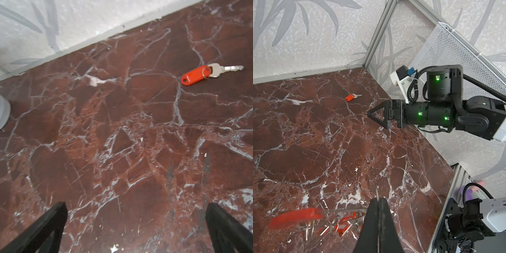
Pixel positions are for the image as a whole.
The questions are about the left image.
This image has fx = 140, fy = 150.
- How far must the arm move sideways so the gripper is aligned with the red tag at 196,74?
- Something like 0.110m right.
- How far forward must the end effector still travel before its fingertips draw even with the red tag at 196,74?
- Close to 0.194m.
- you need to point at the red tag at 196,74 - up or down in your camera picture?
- Move the hand up.
